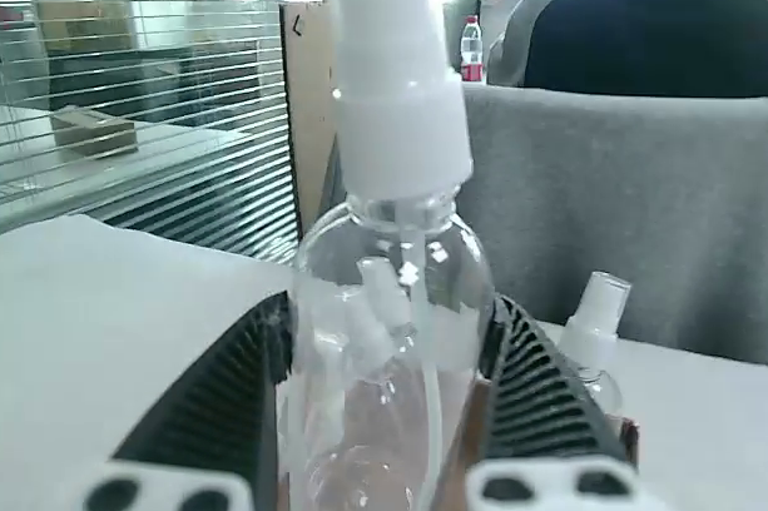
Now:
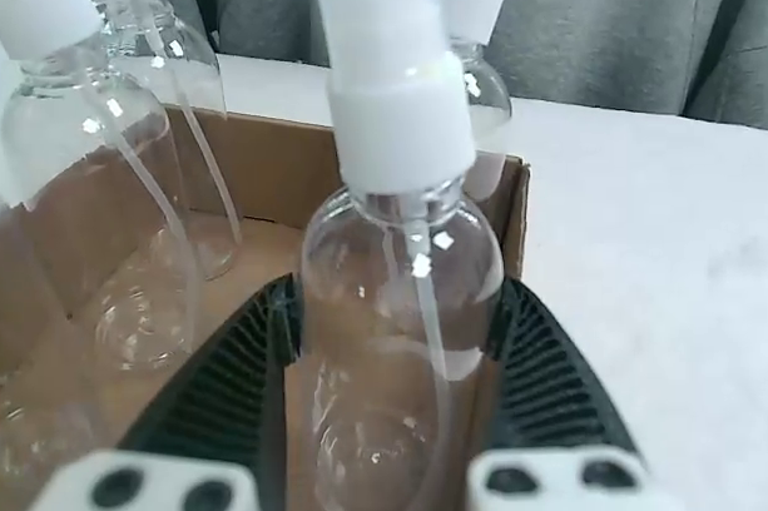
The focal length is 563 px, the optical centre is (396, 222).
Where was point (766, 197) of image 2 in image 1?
out of view
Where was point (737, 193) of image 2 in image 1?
out of view
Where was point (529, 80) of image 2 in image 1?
[634, 327]
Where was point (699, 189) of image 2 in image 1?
out of view
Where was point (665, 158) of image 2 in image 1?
[754, 407]
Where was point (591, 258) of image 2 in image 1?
[685, 499]
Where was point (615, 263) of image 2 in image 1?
[704, 505]
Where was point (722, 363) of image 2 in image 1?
out of view
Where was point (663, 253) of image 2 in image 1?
[744, 499]
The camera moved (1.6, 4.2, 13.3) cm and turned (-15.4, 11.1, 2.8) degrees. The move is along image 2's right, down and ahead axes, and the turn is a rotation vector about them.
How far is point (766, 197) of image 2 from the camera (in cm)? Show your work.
In image 1: out of view, so can't triangulate
Depth ≈ 31.2 cm
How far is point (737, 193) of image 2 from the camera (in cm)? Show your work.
In image 1: out of view, so can't triangulate
Depth ≈ 31.3 cm
